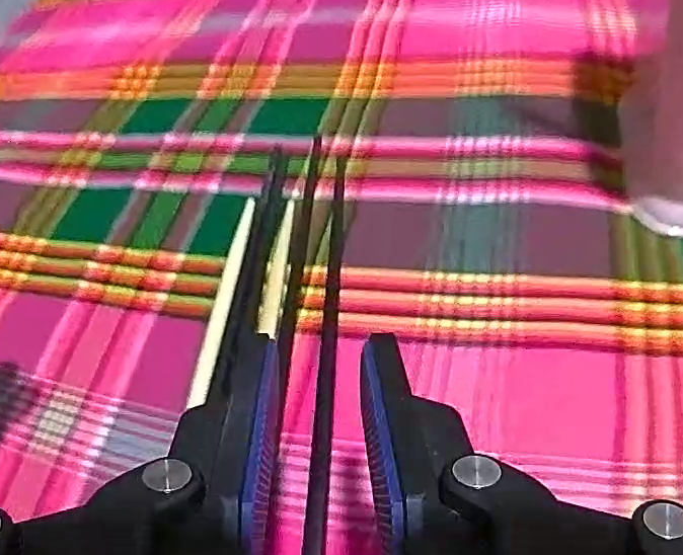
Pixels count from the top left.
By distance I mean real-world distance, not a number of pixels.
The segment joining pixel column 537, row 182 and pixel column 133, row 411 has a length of 7 inches.
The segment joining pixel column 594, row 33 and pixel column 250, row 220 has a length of 9 inches.
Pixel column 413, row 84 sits 12 inches from the camera.
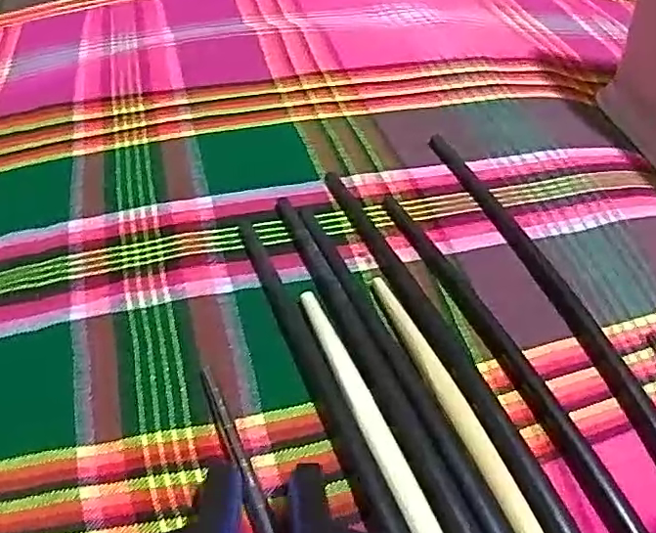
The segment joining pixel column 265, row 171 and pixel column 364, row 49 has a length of 4 inches.
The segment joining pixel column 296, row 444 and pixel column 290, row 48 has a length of 7 inches.
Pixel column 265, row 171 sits 8 inches from the camera.
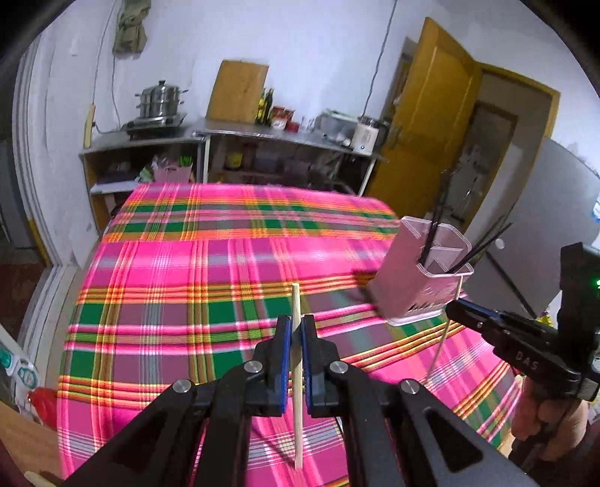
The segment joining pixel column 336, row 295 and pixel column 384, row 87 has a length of 73 inches.
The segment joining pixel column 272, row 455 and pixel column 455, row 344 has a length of 14 inches.
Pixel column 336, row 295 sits 14 inches from the camera.
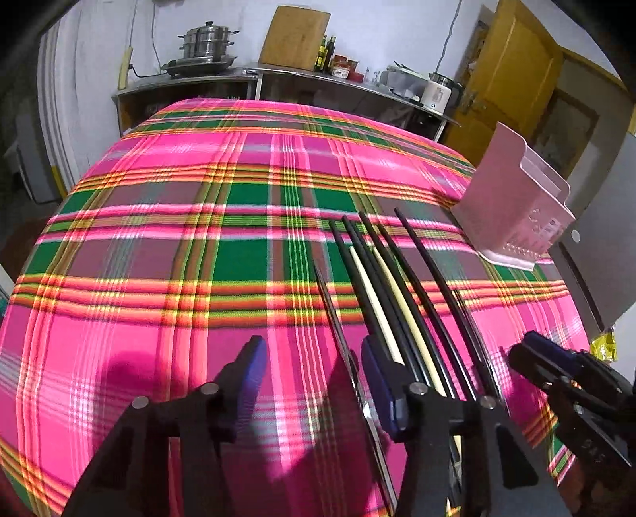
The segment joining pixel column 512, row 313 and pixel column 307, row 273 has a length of 8 inches.
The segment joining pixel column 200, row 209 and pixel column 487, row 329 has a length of 10 inches.
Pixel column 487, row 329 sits 7 inches from the camera.
